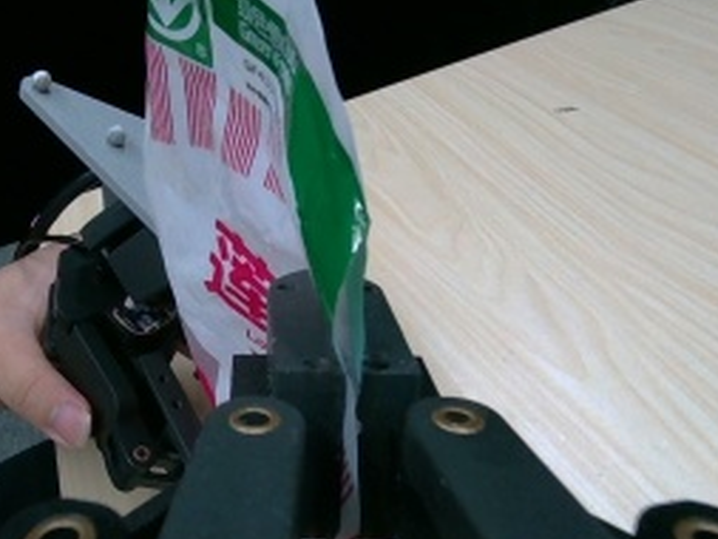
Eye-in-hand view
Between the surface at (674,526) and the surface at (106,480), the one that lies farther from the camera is the surface at (106,480).
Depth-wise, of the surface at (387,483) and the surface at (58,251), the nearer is the surface at (387,483).
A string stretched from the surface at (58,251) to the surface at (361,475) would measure 18.6 cm.
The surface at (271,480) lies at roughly 6.0 cm from the camera.
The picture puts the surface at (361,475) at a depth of 8.2 cm.
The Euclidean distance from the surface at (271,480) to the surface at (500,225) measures 33.0 cm.
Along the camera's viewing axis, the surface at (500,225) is 37.4 cm out.
